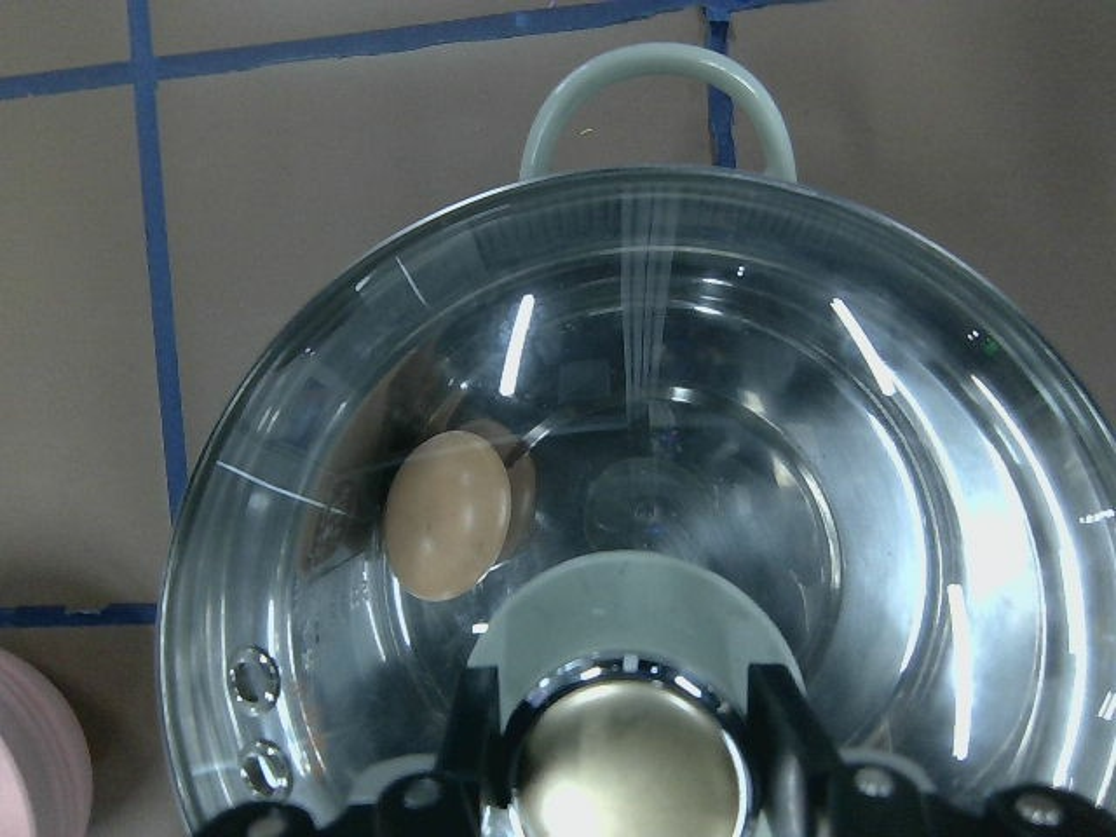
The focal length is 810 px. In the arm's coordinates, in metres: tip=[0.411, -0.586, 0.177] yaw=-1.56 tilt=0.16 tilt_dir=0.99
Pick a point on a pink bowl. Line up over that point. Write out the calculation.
Pink bowl: at (44, 754)
Spot straight below the gripper: (623, 716)
Offset right in the picture ≈ -0.231 m
Offset up in the picture ≈ -0.068 m
Picture right, in the arm's axes = (cos(yaw), sin(yaw)) = (cos(-1.56), sin(-1.56)) = (0.011, -1.000)
Picture up, in the arm's axes = (-sin(yaw), cos(yaw)) = (1.000, 0.011)
Move = offset right × picture right + offset up × picture up = -0.231 × (0.011, -1.000) + (-0.068) × (1.000, 0.011) = (-0.071, 0.230) m
New position = tip + move = (0.411, -0.586) + (-0.071, 0.230) = (0.340, -0.356) m
Length of the move = √((-0.071)² + 0.230²) = 0.241 m
Already lined up (within 0.02 m)? 0.241 ≥ 0.02, so no
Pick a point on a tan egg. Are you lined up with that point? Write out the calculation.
Tan egg: at (447, 515)
Spot straight below the gripper: (623, 716)
Offset right in the picture ≈ -0.064 m
Offset up in the picture ≈ 0.028 m
Picture right, in the arm's axes = (cos(yaw), sin(yaw)) = (cos(-1.56), sin(-1.56)) = (0.011, -1.000)
Picture up, in the arm's axes = (-sin(yaw), cos(yaw)) = (1.000, 0.011)
Move = offset right × picture right + offset up × picture up = -0.064 × (0.011, -1.000) + 0.028 × (1.000, 0.011) = (0.027, 0.064) m
New position = tip + move = (0.411, -0.586) + (0.027, 0.064) = (0.438, -0.522) m
Length of the move = √(0.027² + 0.064²) = 0.069 m
Lined up (within 0.02 m)? 0.069 ≥ 0.02, so no
